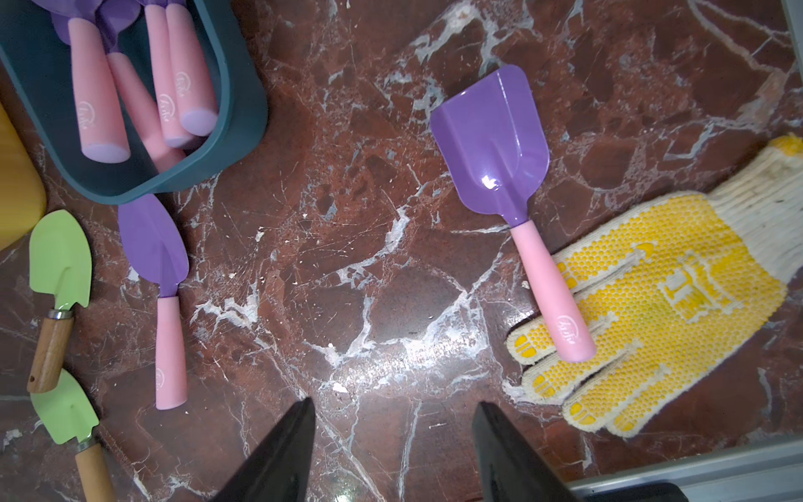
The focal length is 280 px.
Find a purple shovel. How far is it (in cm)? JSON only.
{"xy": [486, 124], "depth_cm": 20.4}
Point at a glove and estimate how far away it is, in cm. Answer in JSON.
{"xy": [678, 277], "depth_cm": 20.1}
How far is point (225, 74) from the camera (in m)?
0.180
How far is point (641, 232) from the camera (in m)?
0.207
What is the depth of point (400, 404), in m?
0.275
